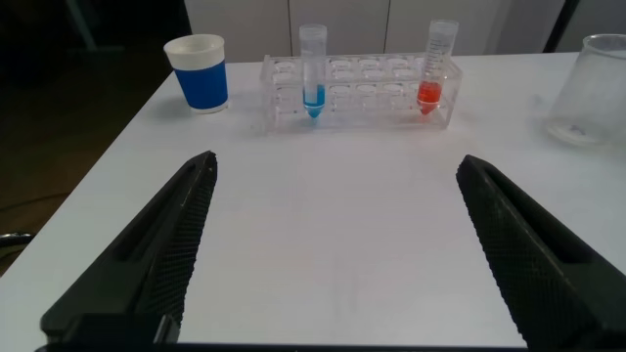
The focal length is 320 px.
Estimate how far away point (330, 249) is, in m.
0.27
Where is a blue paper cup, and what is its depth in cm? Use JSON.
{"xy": [199, 62], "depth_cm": 40.4}
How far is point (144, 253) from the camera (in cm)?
7.5
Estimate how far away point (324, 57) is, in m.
0.37
